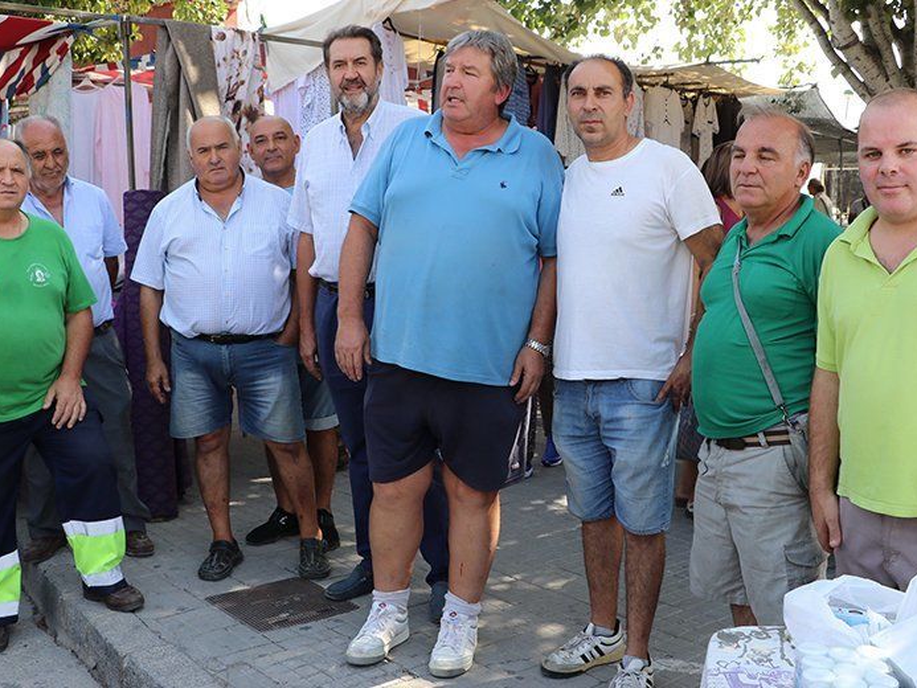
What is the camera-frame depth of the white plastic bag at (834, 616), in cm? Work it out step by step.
Opposite edges: (783, 607), (902, 603)
Physical span across the view ≈ 21.4 cm
Span in pixels = √((902 − 783)² + (607 − 603)²) = 119 px
Focal length ≈ 1070 px
Depth = focal length × physical span / span in pixels = 1070 × 21.4 / 119 = 192.4 cm
